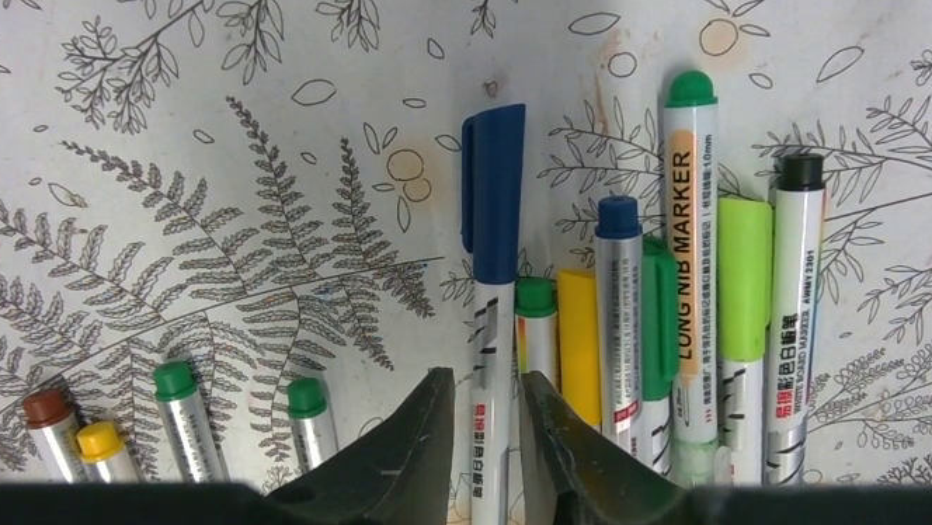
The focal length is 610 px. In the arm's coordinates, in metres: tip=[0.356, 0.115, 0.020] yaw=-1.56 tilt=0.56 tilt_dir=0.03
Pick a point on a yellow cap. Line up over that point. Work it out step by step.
Yellow cap: at (577, 281)
Spot straight below the gripper: (487, 372)
Offset right in the image: about 0.022 m
Offset up in the image: about 0.024 m
Image right, in the arm's axes = (cos(yaw), sin(yaw)) = (cos(-1.56), sin(-1.56)) = (0.011, -1.000)
Image up, in the arm's axes = (-sin(yaw), cos(yaw)) = (1.000, 0.011)
Move = offset right * image right + offset up * image up = 0.022 * (0.011, -1.000) + 0.024 * (1.000, 0.011) = (0.024, -0.022) m
Target = tip + move = (0.356, 0.115) + (0.024, -0.022) = (0.380, 0.093) m
Distance to move = sqrt(0.024^2 + (-0.022)^2) = 0.033 m
Already lined up (within 0.02 m)? 0.033 >= 0.02, so no
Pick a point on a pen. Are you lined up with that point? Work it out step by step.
Pen: at (490, 134)
Spot straight below the gripper: (487, 372)
Offset right in the image: about 0.002 m
Offset up in the image: about 0.059 m
Image right, in the arm's axes = (cos(yaw), sin(yaw)) = (cos(-1.56), sin(-1.56)) = (0.011, -1.000)
Image up, in the arm's axes = (-sin(yaw), cos(yaw)) = (1.000, 0.011)
Move = offset right * image right + offset up * image up = 0.002 * (0.011, -1.000) + 0.059 * (1.000, 0.011) = (0.059, -0.001) m
Target = tip + move = (0.356, 0.115) + (0.059, -0.001) = (0.415, 0.114) m
Distance to move = sqrt(0.059^2 + (-0.001)^2) = 0.059 m
Lined up (within 0.02 m)? 0.059 >= 0.02, so no
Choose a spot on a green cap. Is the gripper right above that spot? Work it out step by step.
Green cap: at (743, 216)
Spot straight below the gripper: (487, 372)
Offset right in the image: about 0.060 m
Offset up in the image: about 0.040 m
Image right, in the arm's axes = (cos(yaw), sin(yaw)) = (cos(-1.56), sin(-1.56)) = (0.011, -1.000)
Image up, in the arm's axes = (-sin(yaw), cos(yaw)) = (1.000, 0.011)
Move = offset right * image right + offset up * image up = 0.060 * (0.011, -1.000) + 0.040 * (1.000, 0.011) = (0.041, -0.060) m
Target = tip + move = (0.356, 0.115) + (0.041, -0.060) = (0.397, 0.055) m
Distance to move = sqrt(0.041^2 + (-0.060)^2) = 0.073 m
Lined up (within 0.02 m)? 0.073 >= 0.02, so no
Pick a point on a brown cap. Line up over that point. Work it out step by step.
Brown cap: at (44, 406)
Spot straight below the gripper: (487, 372)
Offset right in the image: about -0.120 m
Offset up in the image: about -0.011 m
Image right, in the arm's axes = (cos(yaw), sin(yaw)) = (cos(-1.56), sin(-1.56)) = (0.011, -1.000)
Image up, in the arm's axes = (-sin(yaw), cos(yaw)) = (1.000, 0.011)
Move = offset right * image right + offset up * image up = -0.120 * (0.011, -1.000) + (-0.011) * (1.000, 0.011) = (-0.012, 0.120) m
Target = tip + move = (0.356, 0.115) + (-0.012, 0.120) = (0.344, 0.235) m
Distance to move = sqrt((-0.012)^2 + 0.120^2) = 0.121 m
Already lined up (within 0.02 m)? 0.121 >= 0.02, so no
